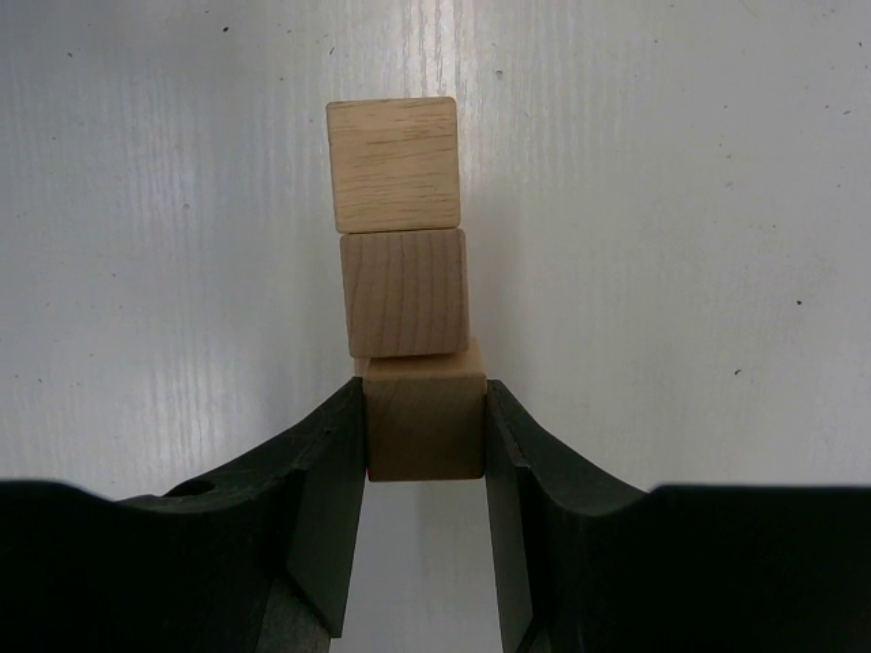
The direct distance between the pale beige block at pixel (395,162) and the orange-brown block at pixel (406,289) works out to 1.2 in.
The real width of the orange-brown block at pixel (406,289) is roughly 1.2 in.
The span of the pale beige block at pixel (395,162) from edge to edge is 1.1 in.
